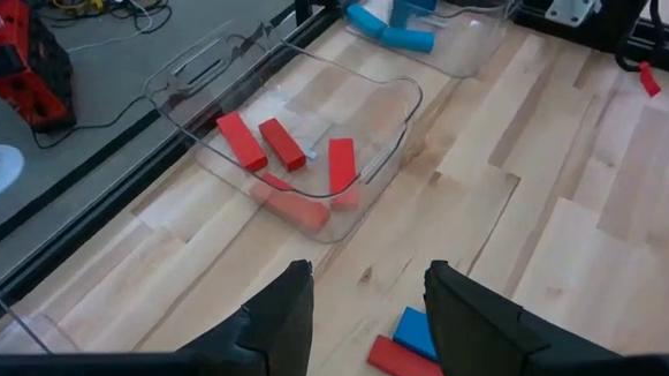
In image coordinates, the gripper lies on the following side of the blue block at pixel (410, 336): left.
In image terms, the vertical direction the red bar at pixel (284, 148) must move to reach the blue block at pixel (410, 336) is down.
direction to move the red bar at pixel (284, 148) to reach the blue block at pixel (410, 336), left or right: right
